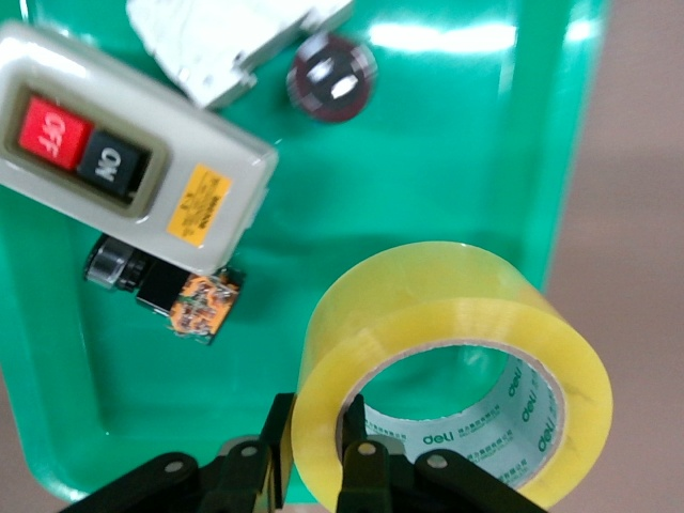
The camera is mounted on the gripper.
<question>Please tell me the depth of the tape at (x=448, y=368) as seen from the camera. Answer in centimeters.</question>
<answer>24.3 cm</answer>
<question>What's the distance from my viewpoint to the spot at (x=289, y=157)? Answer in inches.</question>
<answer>7.8 in</answer>
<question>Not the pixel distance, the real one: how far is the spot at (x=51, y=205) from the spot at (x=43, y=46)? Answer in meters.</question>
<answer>0.054 m</answer>
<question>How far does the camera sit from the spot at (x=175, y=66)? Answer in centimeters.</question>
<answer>15.4 cm</answer>
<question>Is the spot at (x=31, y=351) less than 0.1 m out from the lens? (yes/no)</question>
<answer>no</answer>
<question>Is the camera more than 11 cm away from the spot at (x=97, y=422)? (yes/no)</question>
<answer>yes</answer>
